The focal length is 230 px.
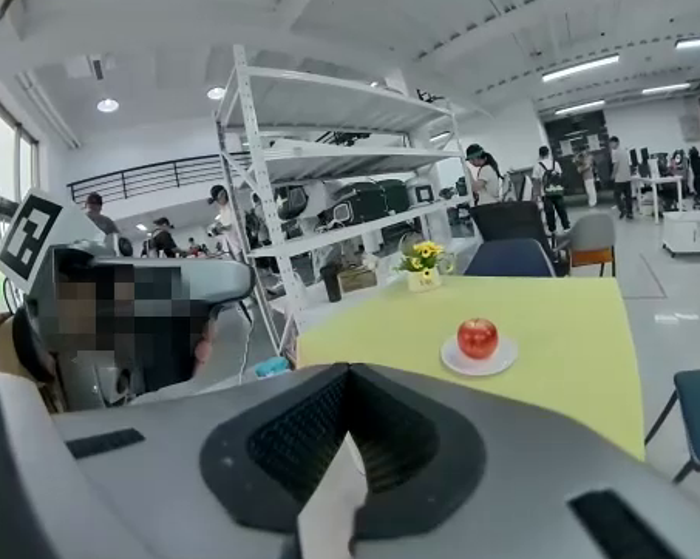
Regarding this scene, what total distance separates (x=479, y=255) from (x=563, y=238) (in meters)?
0.837

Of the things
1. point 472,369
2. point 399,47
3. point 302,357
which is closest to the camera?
point 472,369

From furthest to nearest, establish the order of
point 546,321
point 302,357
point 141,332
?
1. point 302,357
2. point 546,321
3. point 141,332

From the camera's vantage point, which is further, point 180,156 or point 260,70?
point 180,156

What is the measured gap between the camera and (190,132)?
4.979 meters

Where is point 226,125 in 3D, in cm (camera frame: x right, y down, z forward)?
(-78.9, -95.7, 118.3)

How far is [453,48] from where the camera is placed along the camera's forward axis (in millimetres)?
1859

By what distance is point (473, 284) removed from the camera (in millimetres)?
770

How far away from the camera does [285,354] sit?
4.823ft

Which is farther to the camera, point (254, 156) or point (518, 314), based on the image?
point (254, 156)

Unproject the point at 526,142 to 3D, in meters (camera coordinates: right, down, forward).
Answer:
(3.926, -2.907, 3.902)

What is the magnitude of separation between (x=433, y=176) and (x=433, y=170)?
0.069 m

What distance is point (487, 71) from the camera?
2.546 meters

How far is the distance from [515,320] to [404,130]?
2398 mm

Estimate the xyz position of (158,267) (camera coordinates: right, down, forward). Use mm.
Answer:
(-111, -4, 113)

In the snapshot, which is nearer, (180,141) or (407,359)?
(407,359)

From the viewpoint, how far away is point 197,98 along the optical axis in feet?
13.384

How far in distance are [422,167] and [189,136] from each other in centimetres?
651.5

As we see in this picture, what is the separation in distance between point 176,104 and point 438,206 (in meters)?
6.630

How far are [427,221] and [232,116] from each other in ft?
7.185

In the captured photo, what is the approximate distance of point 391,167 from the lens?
1920 millimetres

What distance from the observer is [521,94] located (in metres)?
3.368

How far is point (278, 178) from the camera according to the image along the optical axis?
1.392 m
